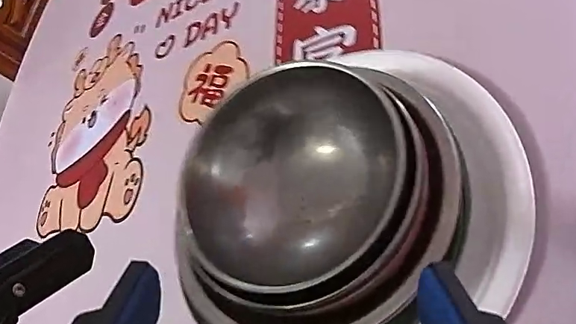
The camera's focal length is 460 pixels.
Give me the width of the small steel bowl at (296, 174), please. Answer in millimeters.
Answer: About 112 mm
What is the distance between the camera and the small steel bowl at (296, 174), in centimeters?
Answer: About 19.9 cm
